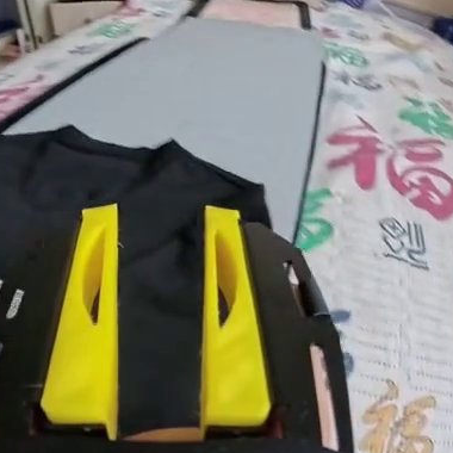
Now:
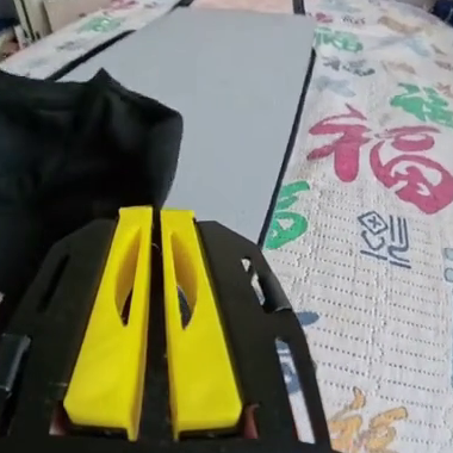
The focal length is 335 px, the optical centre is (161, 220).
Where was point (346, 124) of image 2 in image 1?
[360, 135]
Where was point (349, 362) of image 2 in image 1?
[382, 356]
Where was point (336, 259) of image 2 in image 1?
[363, 261]
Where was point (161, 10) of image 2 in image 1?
[170, 19]
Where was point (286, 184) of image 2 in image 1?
[311, 191]
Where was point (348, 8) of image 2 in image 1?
[352, 24]
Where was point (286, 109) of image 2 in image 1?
[304, 120]
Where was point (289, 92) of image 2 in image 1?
[304, 104]
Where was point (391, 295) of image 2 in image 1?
[413, 294]
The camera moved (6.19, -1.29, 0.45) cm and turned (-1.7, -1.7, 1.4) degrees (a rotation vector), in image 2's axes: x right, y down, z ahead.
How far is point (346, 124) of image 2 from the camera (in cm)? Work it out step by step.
In image 1: (360, 135)
Lens distortion: too large to triangulate
Estimated depth: about 59.2 cm
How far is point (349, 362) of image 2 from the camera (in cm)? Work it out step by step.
In image 1: (382, 356)
Lens distortion: too large to triangulate
Estimated depth: about 30.8 cm
